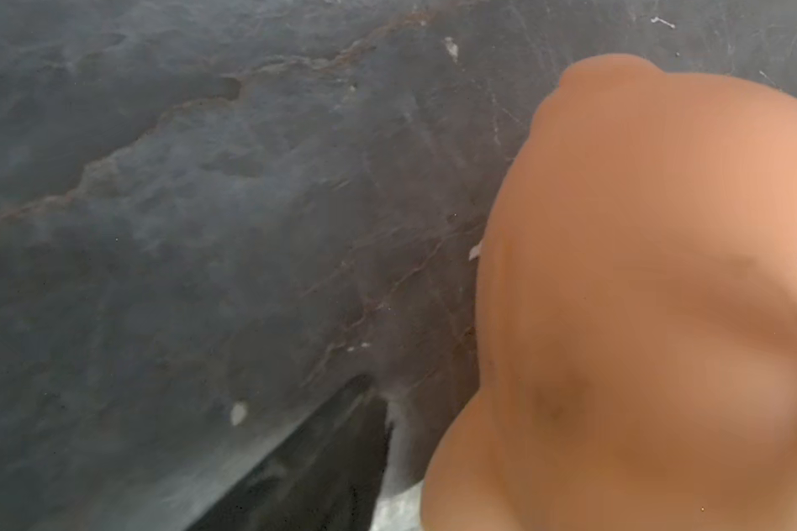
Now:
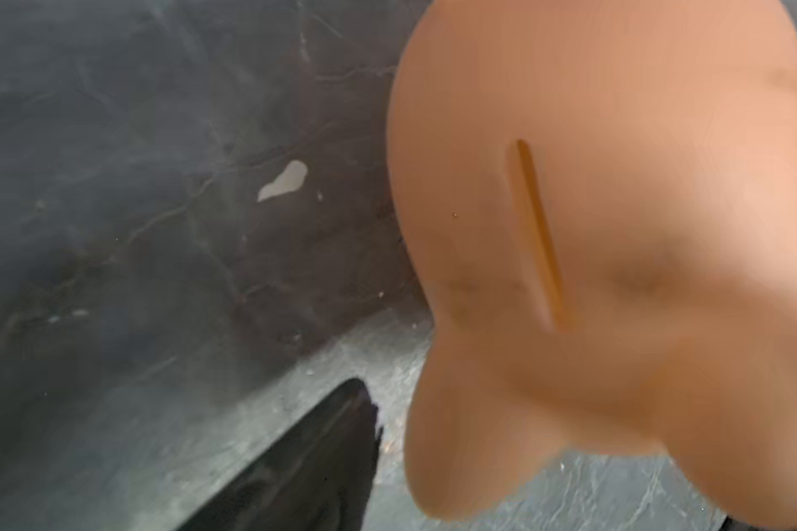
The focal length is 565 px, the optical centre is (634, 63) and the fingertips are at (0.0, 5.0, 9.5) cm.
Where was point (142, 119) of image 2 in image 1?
[399, 197]
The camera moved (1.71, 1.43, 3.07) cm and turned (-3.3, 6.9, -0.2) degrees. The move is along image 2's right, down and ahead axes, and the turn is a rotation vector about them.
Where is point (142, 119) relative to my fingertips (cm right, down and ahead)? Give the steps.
In image 1: (399, 197)
Lens distortion: small
Corrected for the turn = (399, 197) rotated by (3.3, -6.9, 0.2) degrees = (318, 169)
Shift in x = 318 - 142 = 176 px
Pixels from centre = 318 - 634 = -316 px
Depth = (focal length × move right - pixels from centre × move ahead) / shift = (565 × 1.71 - (-316) × 3.07) / 176 = (966.15 - (-970.12)) / 176 = 1936.27 / 176 = 11.0 cm
Right of the camera = (x - centre x) × depth / focal length = (142 - 634) × 11.0 / 565 = -9.6 cm
Down from the camera = (y - centre y) × depth / focal length = (119 - 63) × 11.0 / 565 = 1.1 cm
Offset = (right, down, depth) - fingertips = (-9.6, 1.1, 11.0) - (0.0, 5.0, 9.5) = (-9.6, -3.9, 1.5) cm
If I closed now, would that point be between the fingertips? no
